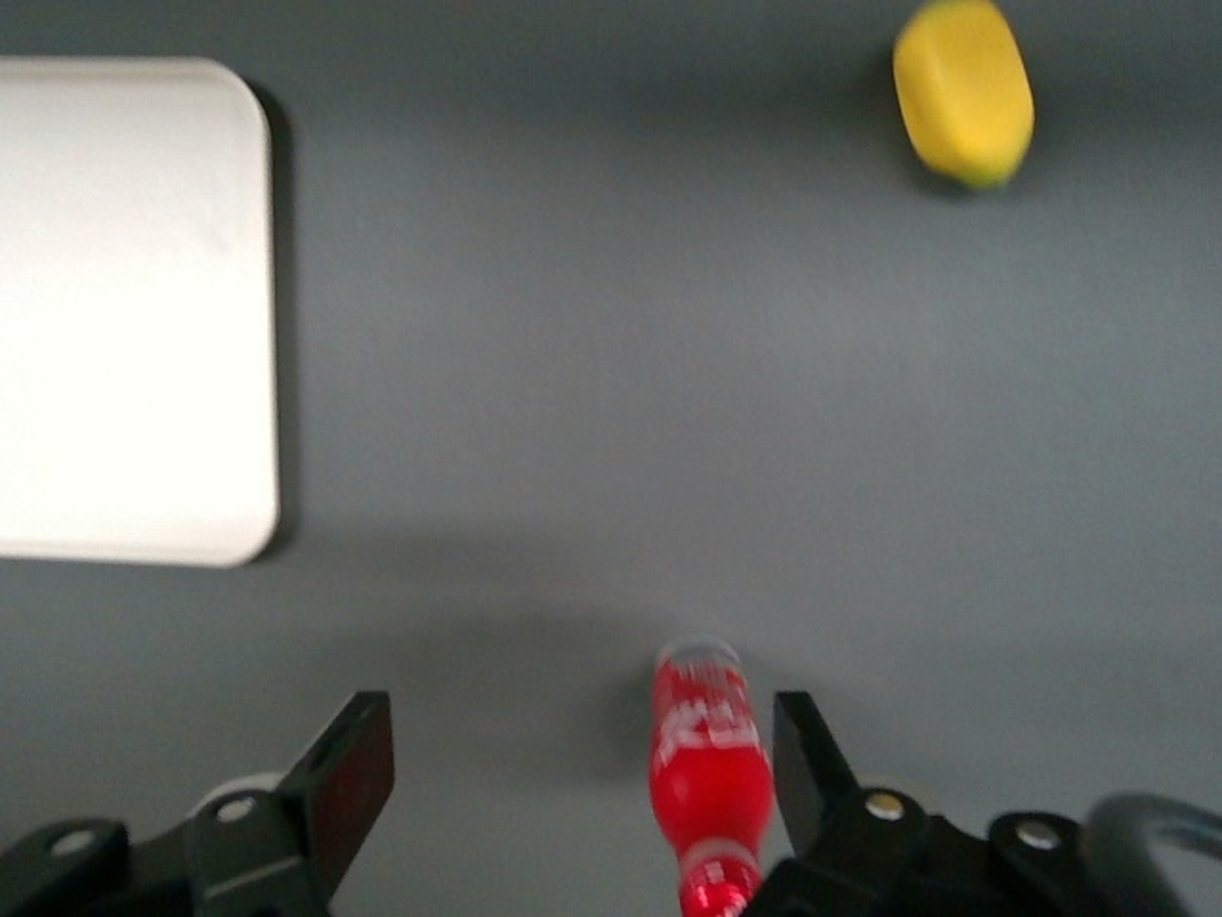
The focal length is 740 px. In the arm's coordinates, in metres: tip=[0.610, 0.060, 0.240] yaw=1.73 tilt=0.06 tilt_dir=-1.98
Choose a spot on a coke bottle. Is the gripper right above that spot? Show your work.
Coke bottle: at (711, 774)
Going straight down, the gripper lands at: (628, 511)
Offset right in the picture ≈ 0.036 m
Offset up in the picture ≈ -0.084 m
Picture right, in the arm's axes = (cos(yaw), sin(yaw)) = (cos(1.73), sin(1.73)) = (-0.159, 0.987)
Picture up, in the arm's axes = (-sin(yaw), cos(yaw)) = (-0.987, -0.159)
Move = offset right * picture right + offset up * picture up = 0.036 * (-0.159, 0.987) + (-0.084) * (-0.987, -0.159) = (0.077, 0.049) m
Target = tip + move = (0.610, 0.060) + (0.077, 0.049) = (0.687, 0.109) m
Distance to move = sqrt(0.077^2 + 0.049^2) = 0.091 m
Lined up (within 0.02 m)? 0.091 >= 0.02, so no
